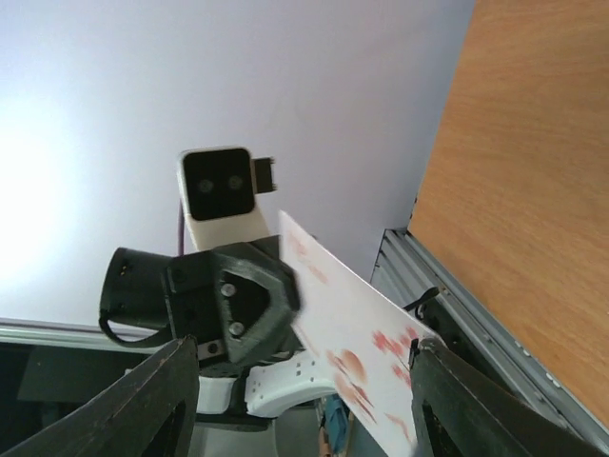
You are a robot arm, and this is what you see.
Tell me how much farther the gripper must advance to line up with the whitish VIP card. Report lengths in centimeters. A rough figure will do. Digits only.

2

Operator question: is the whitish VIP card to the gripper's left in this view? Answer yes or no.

no

